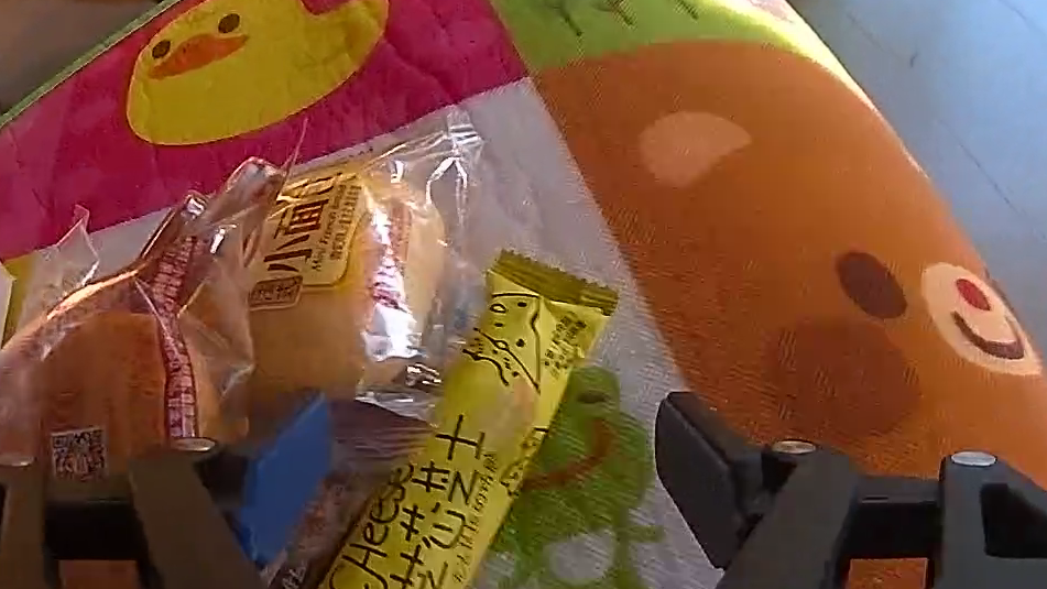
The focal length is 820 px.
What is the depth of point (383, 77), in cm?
29.7
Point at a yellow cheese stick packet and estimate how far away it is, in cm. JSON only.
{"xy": [409, 558], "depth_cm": 15.4}
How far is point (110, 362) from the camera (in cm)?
14.9
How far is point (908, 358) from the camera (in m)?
0.180
